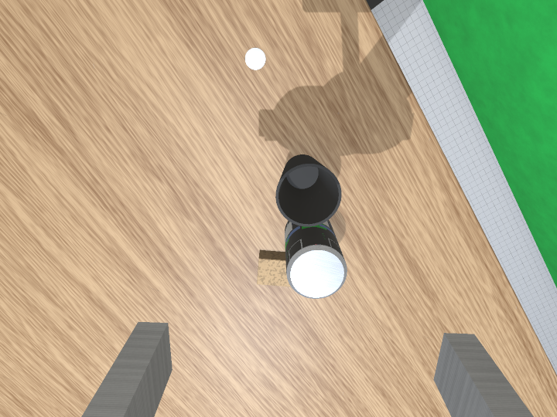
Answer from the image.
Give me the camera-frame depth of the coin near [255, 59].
about 17.3 in

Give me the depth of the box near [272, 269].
about 19.7 in

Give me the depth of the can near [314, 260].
about 15.5 in

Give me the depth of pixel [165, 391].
about 23.8 in

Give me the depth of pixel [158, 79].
about 17.7 in

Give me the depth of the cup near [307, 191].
about 18.8 in

